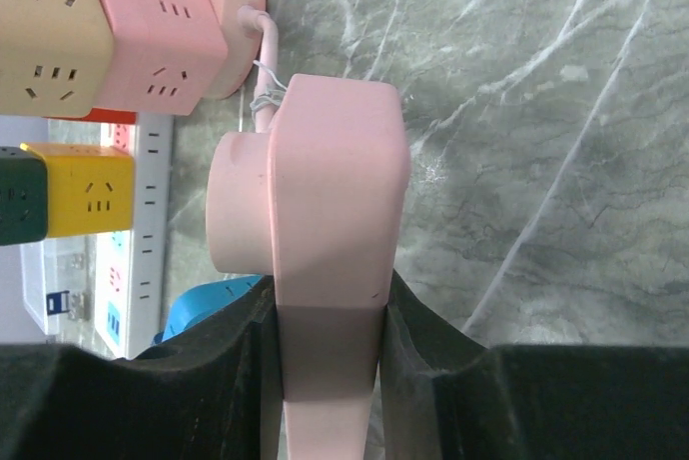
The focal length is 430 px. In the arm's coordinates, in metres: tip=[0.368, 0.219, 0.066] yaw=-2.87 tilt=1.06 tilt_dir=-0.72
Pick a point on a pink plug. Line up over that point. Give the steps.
Pink plug: at (309, 180)
Where the gripper would land: (428, 256)
Error right in the picture ~ 0.043 m (measured parallel to the ground, though from here the point appears left of the landing spot)
Error up in the picture ~ 0.029 m
Picture right, in the arm's axes = (cos(yaw), sin(yaw)) = (cos(-2.87), sin(-2.87)) = (-0.963, -0.268)
Picture up, in the arm's axes = (-sin(yaw), cos(yaw)) = (0.268, -0.963)
Move = error right * picture right + error up * picture up = 0.043 * (-0.963, -0.268) + 0.029 * (0.268, -0.963) = (-0.034, -0.039) m
Target = tip + move = (0.368, 0.219) + (-0.034, -0.039) = (0.334, 0.180) m
Distance to move = sqrt((-0.034)**2 + (-0.039)**2) = 0.052 m
Lined up to begin with (within 0.02 m)? 0.052 >= 0.02, so no
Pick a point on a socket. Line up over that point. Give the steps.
Socket: at (170, 47)
Where the gripper would land: (428, 256)
Error right in the picture ~ -0.114 m
Error up in the picture ~ 0.101 m
Picture right, in the arm's axes = (cos(yaw), sin(yaw)) = (cos(-2.87), sin(-2.87)) = (-0.963, -0.268)
Picture up, in the arm's axes = (-sin(yaw), cos(yaw)) = (0.268, -0.963)
Move = error right * picture right + error up * picture up = -0.114 * (-0.963, -0.268) + 0.101 * (0.268, -0.963) = (0.137, -0.067) m
Target = tip + move = (0.368, 0.219) + (0.137, -0.067) = (0.505, 0.152) m
Distance to move = sqrt(0.137**2 + (-0.067)**2) = 0.153 m
Lined up to begin with (within 0.02 m)? 0.153 >= 0.02, so no
